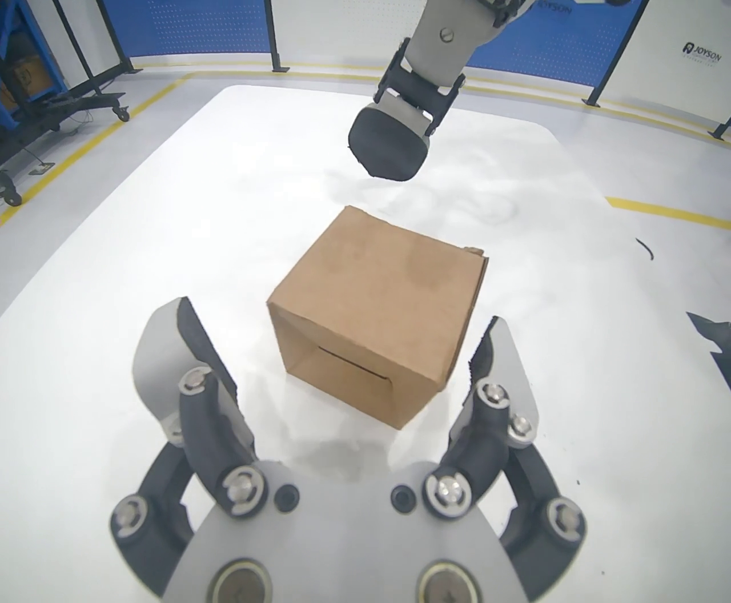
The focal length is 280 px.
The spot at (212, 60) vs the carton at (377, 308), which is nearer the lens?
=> the carton at (377, 308)
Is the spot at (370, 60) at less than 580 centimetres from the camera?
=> yes
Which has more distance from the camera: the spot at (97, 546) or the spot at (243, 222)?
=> the spot at (243, 222)
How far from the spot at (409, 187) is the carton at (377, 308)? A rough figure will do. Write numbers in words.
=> twenty-seven centimetres
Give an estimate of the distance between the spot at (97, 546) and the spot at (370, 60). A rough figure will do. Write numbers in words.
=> three hundred twenty centimetres
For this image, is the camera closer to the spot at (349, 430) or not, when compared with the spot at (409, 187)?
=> yes
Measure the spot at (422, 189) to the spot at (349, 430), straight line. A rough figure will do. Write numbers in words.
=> twenty-eight centimetres
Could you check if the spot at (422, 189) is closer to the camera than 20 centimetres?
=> no
